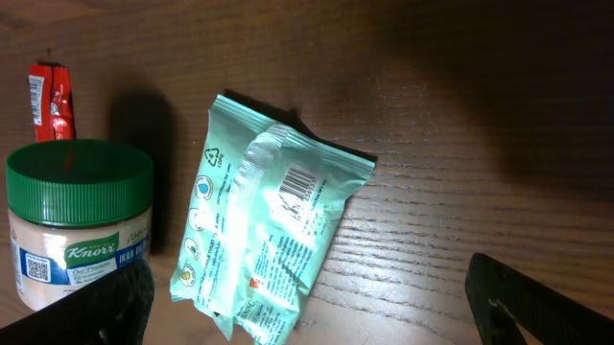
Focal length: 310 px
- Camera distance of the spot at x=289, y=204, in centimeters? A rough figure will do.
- Roughly 14cm.
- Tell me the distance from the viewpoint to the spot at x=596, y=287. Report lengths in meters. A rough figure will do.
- Roughly 0.12m.
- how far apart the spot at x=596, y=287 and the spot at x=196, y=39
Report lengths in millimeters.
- Best guess: 208mm.
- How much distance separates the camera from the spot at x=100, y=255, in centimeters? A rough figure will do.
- Roughly 16cm.
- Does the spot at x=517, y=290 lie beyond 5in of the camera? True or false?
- False
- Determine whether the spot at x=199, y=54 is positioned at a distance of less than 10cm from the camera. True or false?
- False
